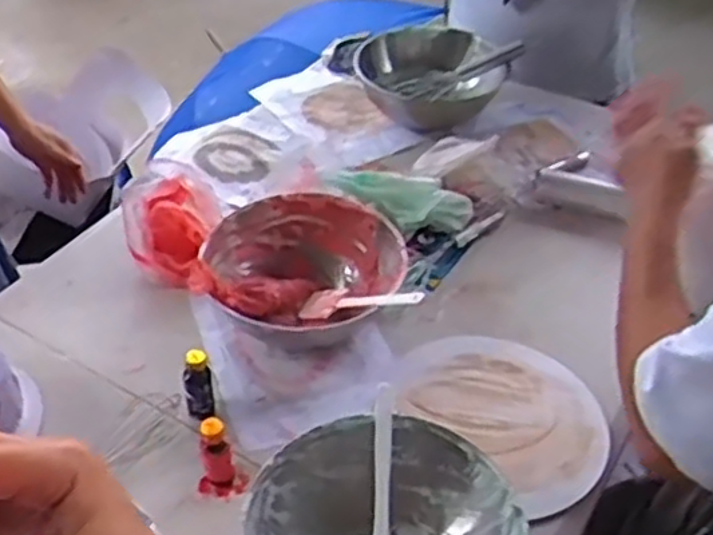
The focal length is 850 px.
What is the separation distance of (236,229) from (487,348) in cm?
34.6

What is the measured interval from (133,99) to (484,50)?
80.8 centimetres

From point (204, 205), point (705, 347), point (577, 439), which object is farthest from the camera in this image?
point (204, 205)

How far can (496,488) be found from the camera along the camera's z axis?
80.3 centimetres

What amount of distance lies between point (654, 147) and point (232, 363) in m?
0.525

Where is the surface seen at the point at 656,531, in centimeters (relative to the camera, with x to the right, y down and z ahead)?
(33.0, 29.1, 95.5)

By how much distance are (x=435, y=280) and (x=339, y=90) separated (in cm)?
53.3

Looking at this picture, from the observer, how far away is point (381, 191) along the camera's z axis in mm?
1222

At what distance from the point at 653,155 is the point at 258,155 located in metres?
0.709

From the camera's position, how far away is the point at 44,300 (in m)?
1.112

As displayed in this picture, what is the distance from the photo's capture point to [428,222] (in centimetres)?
119.9

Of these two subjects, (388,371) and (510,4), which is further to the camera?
(510,4)

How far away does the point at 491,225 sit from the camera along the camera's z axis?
1.237 metres

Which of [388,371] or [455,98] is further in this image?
[455,98]

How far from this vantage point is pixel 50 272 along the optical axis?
111.5 cm

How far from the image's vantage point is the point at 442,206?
1169 mm

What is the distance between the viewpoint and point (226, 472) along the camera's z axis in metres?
0.882

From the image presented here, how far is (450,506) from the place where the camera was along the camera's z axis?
84.1cm

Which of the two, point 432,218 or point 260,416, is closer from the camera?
point 260,416

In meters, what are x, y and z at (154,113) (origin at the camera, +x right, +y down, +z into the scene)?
(-0.448, -0.343, 1.859)

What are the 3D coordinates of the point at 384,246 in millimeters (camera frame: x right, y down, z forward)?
(35, -26, 1074)

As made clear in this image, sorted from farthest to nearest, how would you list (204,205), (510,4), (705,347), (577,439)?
(510,4) > (204,205) > (577,439) > (705,347)

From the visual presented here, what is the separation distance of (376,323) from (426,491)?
265 millimetres
